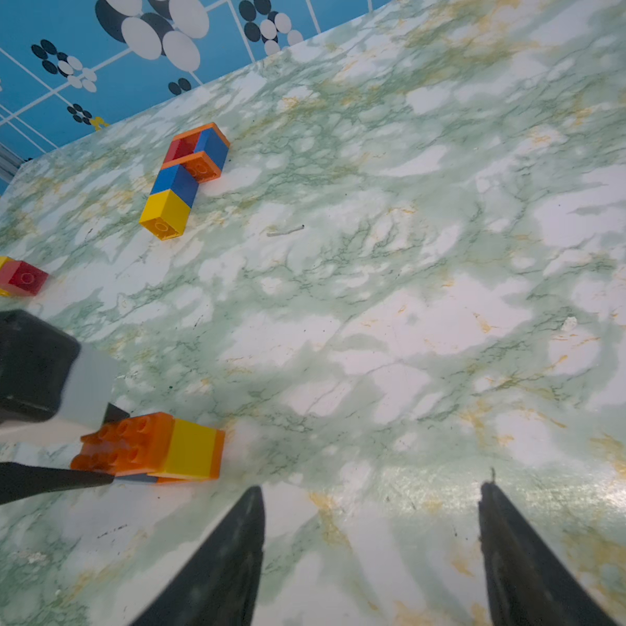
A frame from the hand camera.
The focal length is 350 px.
### For someone behind the camera facing the same way, is the yellow brick at (166, 212) on their right-hand side?
no

### In a vertically flipped version of this photo, is the yellow brick at (166, 212) on the left or right?
left

### Poking the orange block at (128, 446) so it moves away from the image's vertical centre line: left or right side?
right

